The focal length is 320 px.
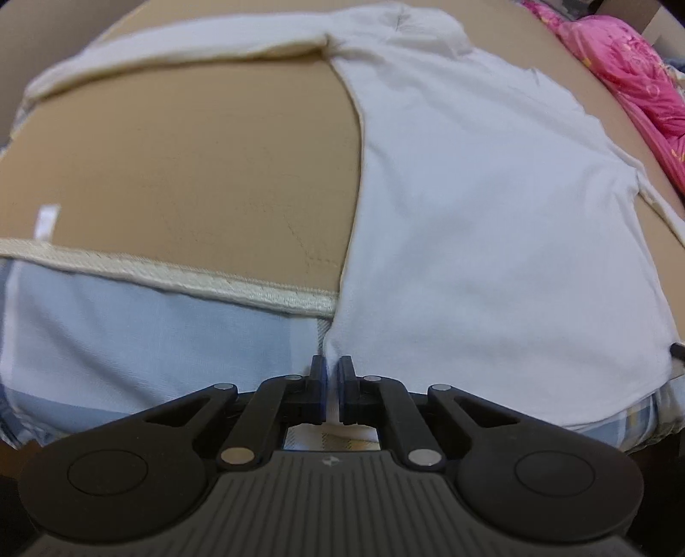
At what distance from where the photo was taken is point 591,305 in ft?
0.720

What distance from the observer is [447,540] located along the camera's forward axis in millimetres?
39

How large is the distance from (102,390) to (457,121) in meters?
0.351

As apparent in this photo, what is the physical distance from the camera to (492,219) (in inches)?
8.68

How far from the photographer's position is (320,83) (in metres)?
0.250

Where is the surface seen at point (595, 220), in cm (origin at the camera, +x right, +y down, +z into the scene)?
(28.0, -7.9, 25.5)

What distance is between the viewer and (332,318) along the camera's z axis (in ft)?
0.574

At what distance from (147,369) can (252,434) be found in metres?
0.115

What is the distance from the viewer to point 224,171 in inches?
7.77

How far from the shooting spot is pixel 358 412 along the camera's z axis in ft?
0.329

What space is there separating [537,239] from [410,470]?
238 mm

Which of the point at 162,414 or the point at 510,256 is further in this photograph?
the point at 510,256

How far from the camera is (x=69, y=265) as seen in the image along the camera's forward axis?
0.154 metres

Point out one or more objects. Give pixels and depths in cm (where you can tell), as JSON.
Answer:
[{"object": "tan mat", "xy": [205, 171], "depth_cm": 19.5}, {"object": "white long-sleeved shirt", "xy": [492, 205], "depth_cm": 22.5}, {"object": "small white tag", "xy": [46, 220]}]

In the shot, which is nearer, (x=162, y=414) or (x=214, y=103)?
(x=162, y=414)

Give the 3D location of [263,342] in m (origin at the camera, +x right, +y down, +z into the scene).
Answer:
(-0.040, 0.026, 0.165)

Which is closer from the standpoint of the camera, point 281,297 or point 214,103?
point 281,297

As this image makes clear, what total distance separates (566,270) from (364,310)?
0.628 feet
